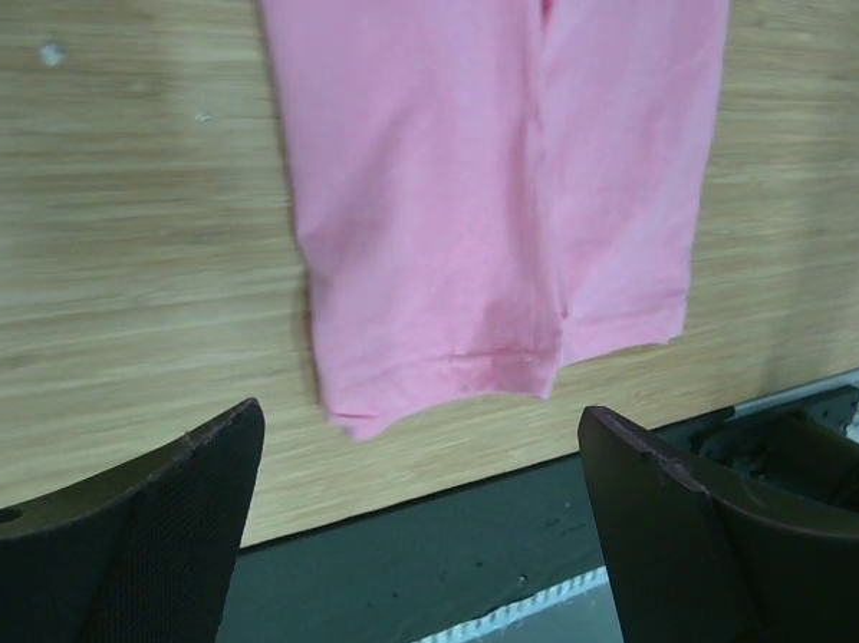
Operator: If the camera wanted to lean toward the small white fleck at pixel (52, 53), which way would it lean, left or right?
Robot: Left.
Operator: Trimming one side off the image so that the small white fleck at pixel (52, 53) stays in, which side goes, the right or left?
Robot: Right.
